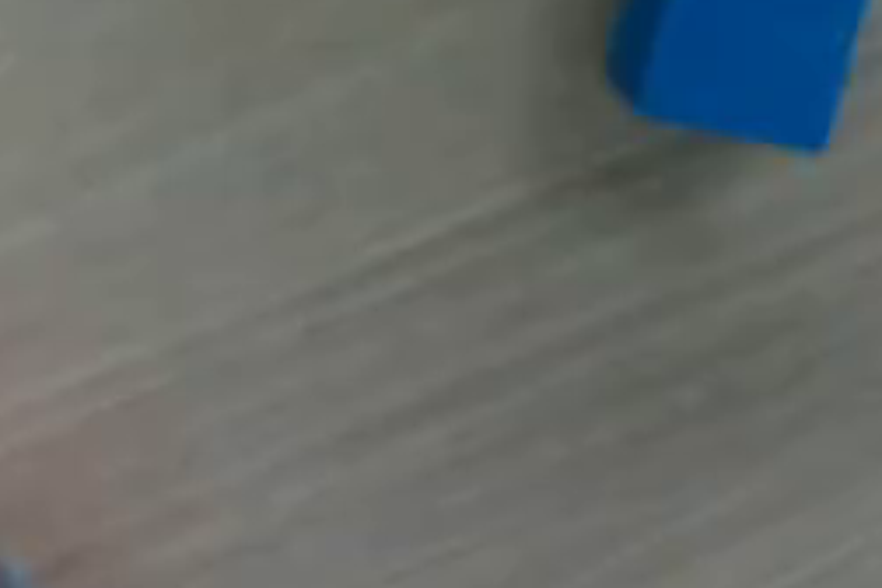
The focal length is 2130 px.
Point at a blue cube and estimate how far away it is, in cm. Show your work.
Location: (743, 19)
Edge pixels: (624, 3), (851, 60)
Size in pixels = √((851 - 624)² + (60 - 3)²) = 234 px
True size ≈ 3.1 cm
Distance from the camera = focal length · true size / size in pixels = 2130 · 3.1 / 234 = 28.2 cm
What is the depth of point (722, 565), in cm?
30.8
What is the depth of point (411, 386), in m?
0.302
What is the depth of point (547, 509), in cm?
30.5
